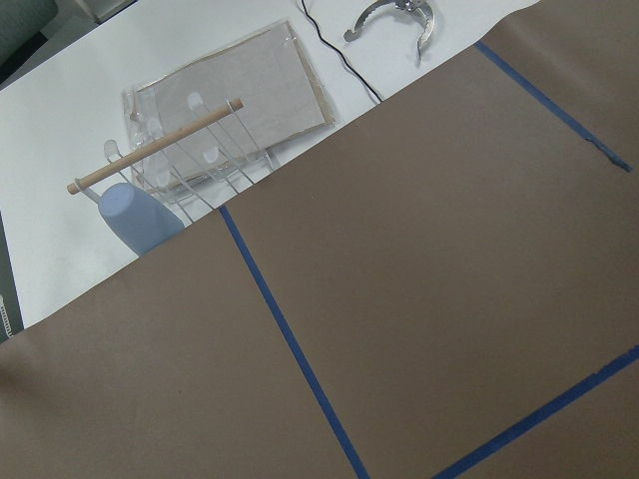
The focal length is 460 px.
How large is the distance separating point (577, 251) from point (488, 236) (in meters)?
0.087

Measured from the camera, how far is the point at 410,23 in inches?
31.49

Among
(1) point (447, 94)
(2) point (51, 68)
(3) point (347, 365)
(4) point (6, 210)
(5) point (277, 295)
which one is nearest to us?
(3) point (347, 365)

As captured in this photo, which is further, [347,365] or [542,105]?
[542,105]

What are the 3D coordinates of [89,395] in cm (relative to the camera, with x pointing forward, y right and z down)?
(55.4, -27.5, 18.3)

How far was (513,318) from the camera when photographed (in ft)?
1.521

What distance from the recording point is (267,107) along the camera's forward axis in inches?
31.12

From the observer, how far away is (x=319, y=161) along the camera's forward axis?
0.603 m

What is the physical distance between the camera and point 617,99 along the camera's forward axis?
529 millimetres

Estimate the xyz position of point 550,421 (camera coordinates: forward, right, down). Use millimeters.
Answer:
(420, 209, 163)

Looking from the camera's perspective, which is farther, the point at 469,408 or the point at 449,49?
the point at 449,49

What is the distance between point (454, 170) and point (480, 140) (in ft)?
0.164

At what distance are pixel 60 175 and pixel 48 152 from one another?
7.3cm

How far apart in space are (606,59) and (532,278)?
0.973 feet

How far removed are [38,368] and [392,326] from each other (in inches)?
17.78

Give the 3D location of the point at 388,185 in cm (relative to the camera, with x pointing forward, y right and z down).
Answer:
(56.2, 8.3, -6.9)

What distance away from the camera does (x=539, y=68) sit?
1.877 feet

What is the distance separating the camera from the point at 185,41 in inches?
36.52

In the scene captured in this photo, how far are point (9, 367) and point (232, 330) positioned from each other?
314 millimetres

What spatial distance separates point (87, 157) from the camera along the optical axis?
2.845ft

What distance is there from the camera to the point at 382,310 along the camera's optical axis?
1.648 feet

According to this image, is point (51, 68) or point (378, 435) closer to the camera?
point (378, 435)

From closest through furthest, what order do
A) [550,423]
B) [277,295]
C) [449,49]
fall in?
1. [550,423]
2. [277,295]
3. [449,49]
